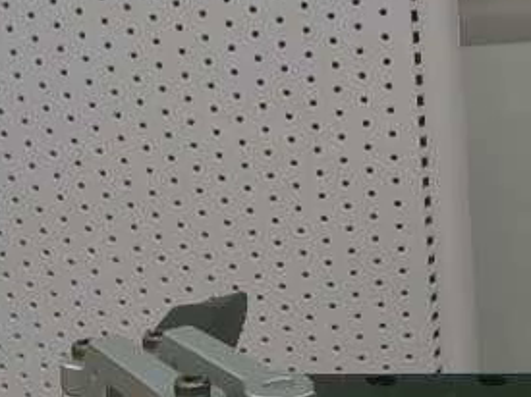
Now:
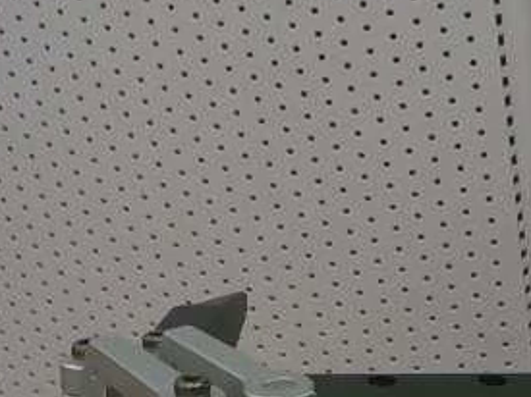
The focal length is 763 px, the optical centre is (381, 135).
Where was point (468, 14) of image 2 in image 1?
[407, 310]
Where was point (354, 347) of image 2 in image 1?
out of view
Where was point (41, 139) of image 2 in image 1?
out of view
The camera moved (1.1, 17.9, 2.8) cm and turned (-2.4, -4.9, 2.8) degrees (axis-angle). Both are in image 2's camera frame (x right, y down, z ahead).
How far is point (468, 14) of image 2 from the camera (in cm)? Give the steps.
Same point in image 1: (407, 310)
Lens distortion: small
Without the rotation = (407, 310) rotated by (2.4, 4.9, -2.8) degrees = (480, 275)
Shift in y = 275 - 14 = 261 px
Pixels from centre = 275 - 135 = 140 px
Depth = (focal length * move down - pixels from centre * move ahead) / shift = (763 * 17.9 - 140 * 2.8) / 261 = (13657.7 - 392) / 261 = 13265.7 / 261 = 50.8 cm
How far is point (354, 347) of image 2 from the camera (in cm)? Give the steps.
Same point in image 1: out of view, so can't triangulate
Depth ~ 57.3 cm
